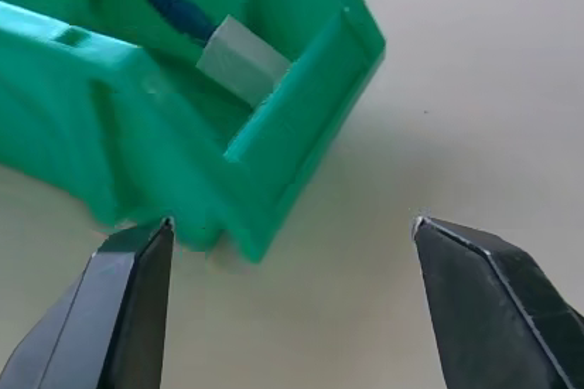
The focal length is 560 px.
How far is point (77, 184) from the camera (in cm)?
19.5
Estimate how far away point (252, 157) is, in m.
0.168
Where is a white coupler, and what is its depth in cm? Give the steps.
Location: (248, 60)
Endpoints: (224, 87), (261, 38)
Size in pixels = √((261 - 224)² + (87 - 38)²) = 61 px
Physical size ≈ 2.4 cm
Depth = focal length × physical size / size in pixels = 560 × 2.4 / 61 = 22.0 cm
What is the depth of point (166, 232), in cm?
9.7
